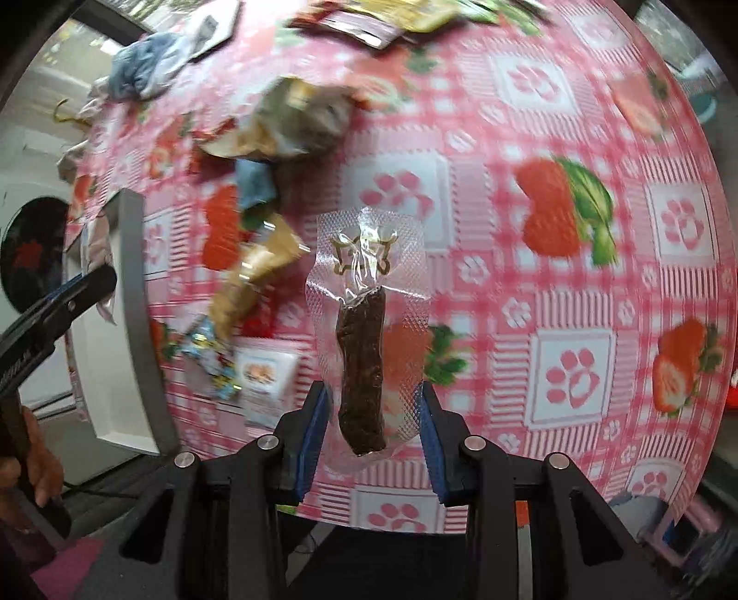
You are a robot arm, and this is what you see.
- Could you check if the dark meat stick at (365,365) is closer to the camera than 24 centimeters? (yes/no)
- yes
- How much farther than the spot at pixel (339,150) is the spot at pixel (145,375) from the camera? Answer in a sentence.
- The gap is 3.6 centimeters.
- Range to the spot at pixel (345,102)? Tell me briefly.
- 16.7 centimeters.
